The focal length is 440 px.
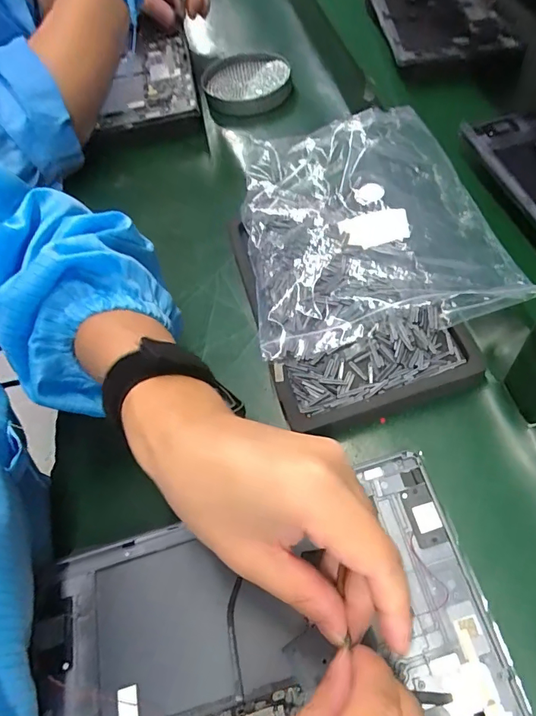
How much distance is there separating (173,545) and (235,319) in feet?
0.66

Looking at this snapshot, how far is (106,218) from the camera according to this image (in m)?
0.30

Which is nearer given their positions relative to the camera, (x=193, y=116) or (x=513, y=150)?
(x=513, y=150)

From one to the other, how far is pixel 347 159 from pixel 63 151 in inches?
11.55

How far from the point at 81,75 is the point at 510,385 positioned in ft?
2.34

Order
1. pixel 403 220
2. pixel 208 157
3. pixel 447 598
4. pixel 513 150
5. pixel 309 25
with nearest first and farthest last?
pixel 447 598
pixel 403 220
pixel 513 150
pixel 208 157
pixel 309 25

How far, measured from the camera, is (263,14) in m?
0.74

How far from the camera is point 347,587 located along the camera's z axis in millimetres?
175

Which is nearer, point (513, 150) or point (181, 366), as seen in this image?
point (181, 366)

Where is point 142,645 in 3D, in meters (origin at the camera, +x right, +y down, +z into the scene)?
(-0.071, 0.172, 0.256)

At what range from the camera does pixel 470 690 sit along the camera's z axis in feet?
0.64

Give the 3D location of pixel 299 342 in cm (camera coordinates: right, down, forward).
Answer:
(3.0, -0.9, 35.1)

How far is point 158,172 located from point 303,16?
0.35 meters

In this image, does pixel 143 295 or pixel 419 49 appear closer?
pixel 143 295

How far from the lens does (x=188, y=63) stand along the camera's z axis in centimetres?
63.2

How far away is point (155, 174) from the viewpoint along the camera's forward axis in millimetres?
567

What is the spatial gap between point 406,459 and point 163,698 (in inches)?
7.82

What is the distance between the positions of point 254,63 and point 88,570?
0.61 meters

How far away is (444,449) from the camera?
0.30 meters

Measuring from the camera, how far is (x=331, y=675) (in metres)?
0.16

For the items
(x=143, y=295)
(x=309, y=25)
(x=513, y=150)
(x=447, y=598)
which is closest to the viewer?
(x=447, y=598)

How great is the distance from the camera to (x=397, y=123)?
18.44 inches

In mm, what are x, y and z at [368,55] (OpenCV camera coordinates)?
(148, -404, 633)
